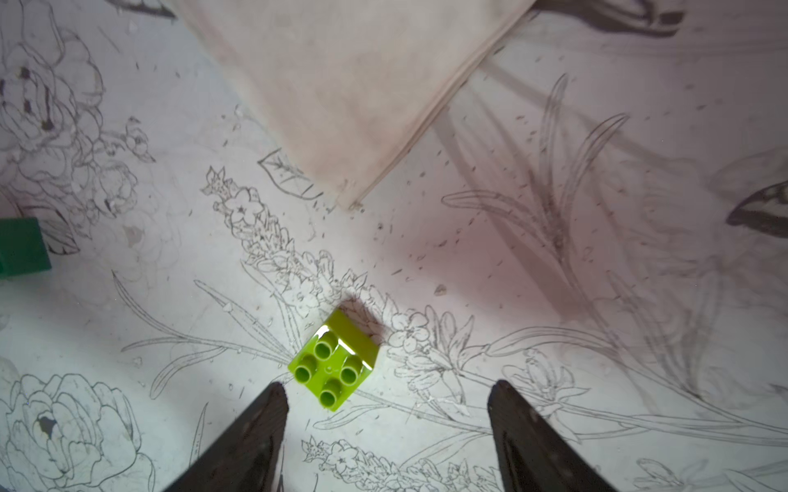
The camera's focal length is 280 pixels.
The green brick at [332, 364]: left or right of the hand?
left
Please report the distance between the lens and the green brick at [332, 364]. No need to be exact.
around 5 inches
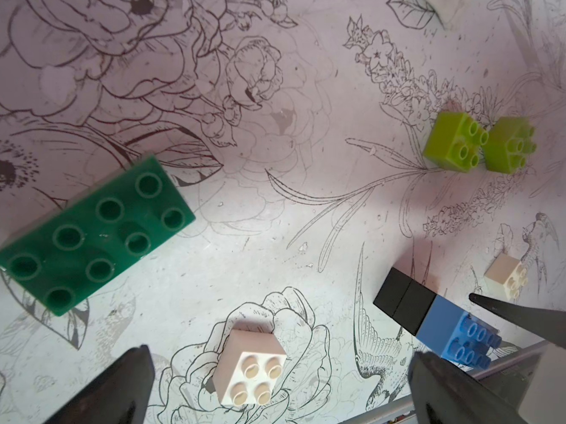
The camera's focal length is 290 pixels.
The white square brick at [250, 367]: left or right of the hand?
left
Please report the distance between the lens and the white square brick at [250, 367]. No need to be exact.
around 6 inches
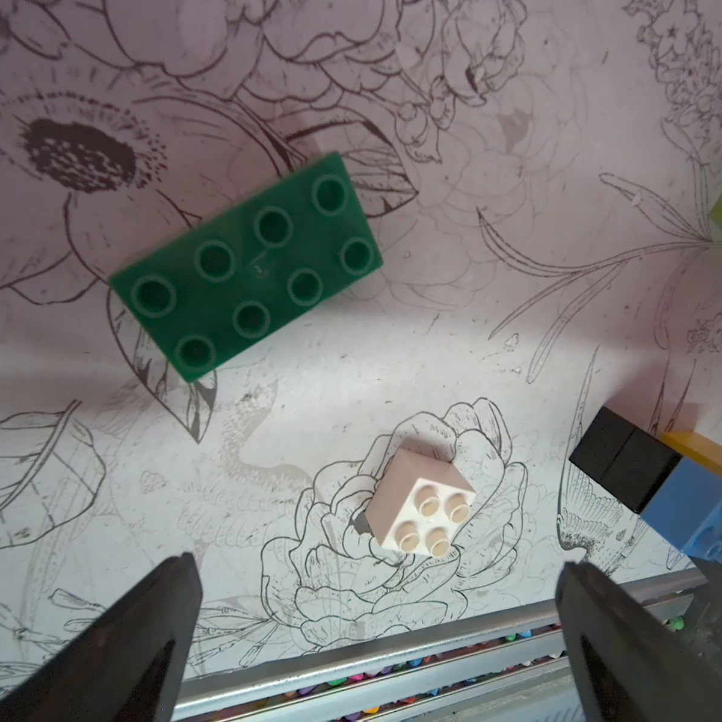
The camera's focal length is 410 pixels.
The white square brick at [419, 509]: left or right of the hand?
right
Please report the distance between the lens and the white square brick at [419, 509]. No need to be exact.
around 6 inches
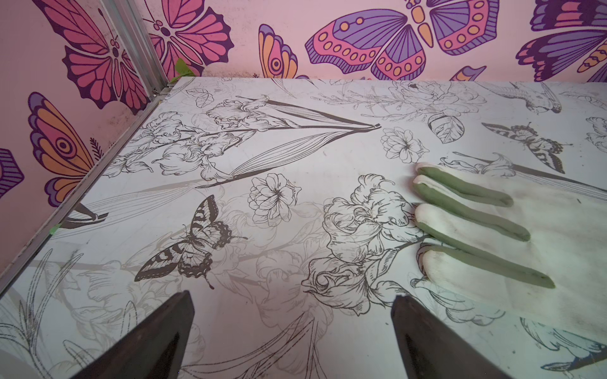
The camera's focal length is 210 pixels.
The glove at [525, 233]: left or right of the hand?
right
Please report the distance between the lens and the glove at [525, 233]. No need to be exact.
around 7 inches
